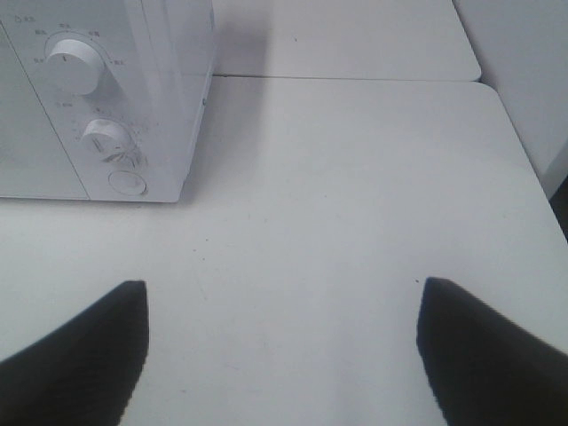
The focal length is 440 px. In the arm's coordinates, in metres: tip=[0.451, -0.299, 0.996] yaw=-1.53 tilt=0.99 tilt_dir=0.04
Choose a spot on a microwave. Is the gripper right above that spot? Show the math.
Microwave: pixel (105, 79)
Going straight down, the gripper lands: below the picture
Error right in the picture ≈ -0.132 m
Error up in the picture ≈ 0.231 m
Picture right, in the arm's axes = (cos(yaw), sin(yaw)) = (cos(-1.53), sin(-1.53)) = (0.041, -0.999)
Picture up, in the arm's axes = (-sin(yaw), cos(yaw)) = (0.999, 0.041)
Move = error right × picture right + error up × picture up = -0.132 × (0.041, -0.999) + 0.231 × (0.999, 0.041) = (0.225, 0.141) m
Target = tip + move = (0.451, -0.299) + (0.225, 0.141) = (0.676, -0.158) m
Length of the move = √(0.225² + 0.141²) = 0.266 m
Lined up (within 0.02 m)? 0.266 ≥ 0.02, so no
